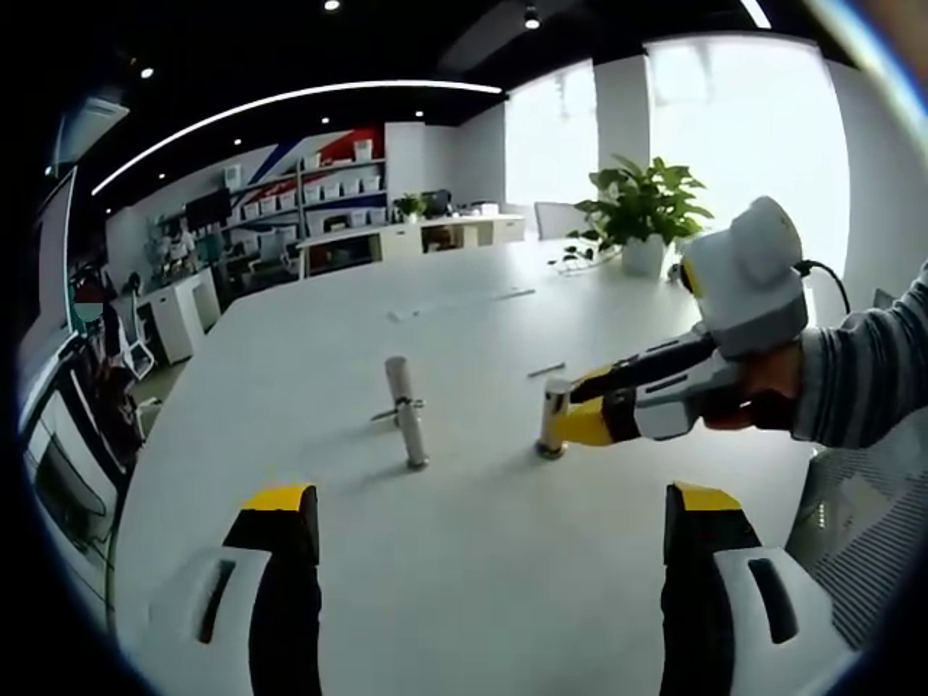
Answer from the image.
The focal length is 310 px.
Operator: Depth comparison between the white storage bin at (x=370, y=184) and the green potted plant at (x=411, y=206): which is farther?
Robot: the white storage bin
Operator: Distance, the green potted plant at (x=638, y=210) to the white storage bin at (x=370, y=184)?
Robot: 485.1 cm
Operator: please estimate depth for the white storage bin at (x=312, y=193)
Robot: 380.7 cm
